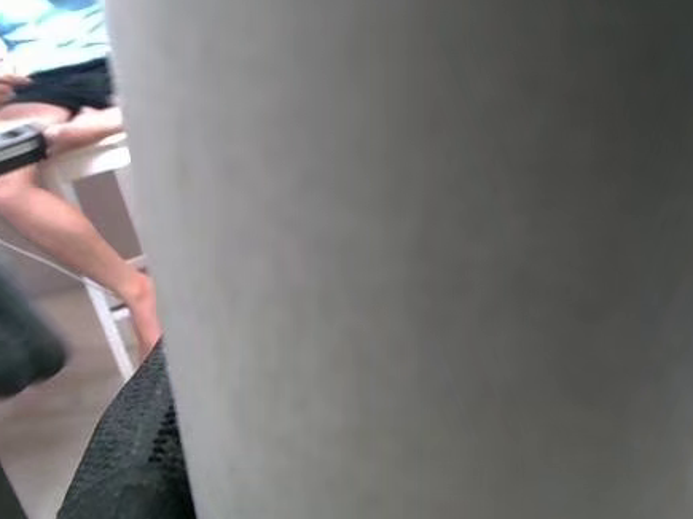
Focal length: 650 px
In this picture, how far from the camera is the spot at column 131, row 416? Round it. Don't use digits.
Three inches.

In the actual world, the spot at column 336, row 61 is how far from the spot at column 574, row 374? Round it. Don't use digits.
One inch.

Please estimate how far the spot at column 598, row 390 lies from the spot at column 295, row 306. Round it. Don't use digits.
One inch.

What depth does the camera see the spot at column 574, row 374 at? Round it. Don't use digits.
Two inches.

Estimate depth: the spot at column 598, row 390. Round it. Don't use digits.
Two inches.

What is the distance between the camera and the spot at column 295, row 306? Round it. Don't use digits.
Two inches.

Has the spot at column 395, row 7 got more than 0.72 inches of space between it and the camera?
Yes.

